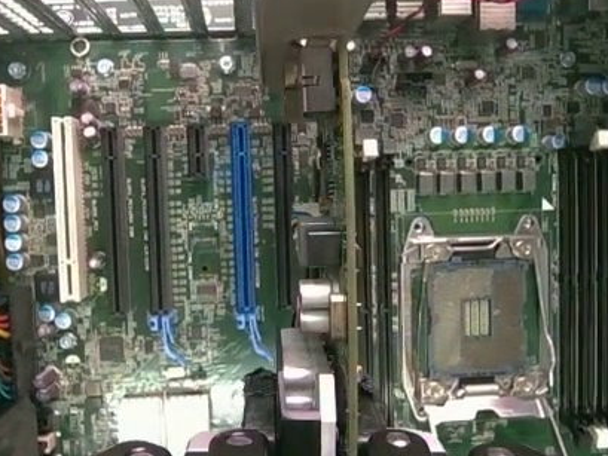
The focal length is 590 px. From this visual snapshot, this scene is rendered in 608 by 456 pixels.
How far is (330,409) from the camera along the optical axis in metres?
0.12

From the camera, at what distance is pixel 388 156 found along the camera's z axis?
27.5 cm

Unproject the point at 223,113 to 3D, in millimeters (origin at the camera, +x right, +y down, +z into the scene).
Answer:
(-39, -56, 282)

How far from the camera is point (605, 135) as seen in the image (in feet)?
0.92

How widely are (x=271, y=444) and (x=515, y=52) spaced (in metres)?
0.25

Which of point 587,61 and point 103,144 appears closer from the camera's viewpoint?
point 103,144

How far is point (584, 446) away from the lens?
0.30 m

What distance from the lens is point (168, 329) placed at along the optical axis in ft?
0.90

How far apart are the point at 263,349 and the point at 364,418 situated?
16.9 cm

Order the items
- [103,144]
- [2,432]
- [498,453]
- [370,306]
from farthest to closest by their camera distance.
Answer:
1. [370,306]
2. [103,144]
3. [2,432]
4. [498,453]

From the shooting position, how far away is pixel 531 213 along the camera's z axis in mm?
299

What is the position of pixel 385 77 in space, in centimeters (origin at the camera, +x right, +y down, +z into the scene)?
(4.0, -7.4, 28.7)

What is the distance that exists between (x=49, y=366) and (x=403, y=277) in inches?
7.05

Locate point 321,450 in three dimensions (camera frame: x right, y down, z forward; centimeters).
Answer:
(0.3, 4.3, 11.4)

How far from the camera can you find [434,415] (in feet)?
0.96

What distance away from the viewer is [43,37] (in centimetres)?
26.5

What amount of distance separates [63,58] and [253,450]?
0.763 ft

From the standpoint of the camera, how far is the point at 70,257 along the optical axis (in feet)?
0.87

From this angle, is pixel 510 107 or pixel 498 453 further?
pixel 510 107

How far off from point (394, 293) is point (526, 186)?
0.08 m

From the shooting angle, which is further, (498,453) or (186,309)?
(186,309)

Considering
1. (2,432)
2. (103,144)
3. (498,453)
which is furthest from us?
(103,144)

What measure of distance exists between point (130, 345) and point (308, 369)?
179 millimetres
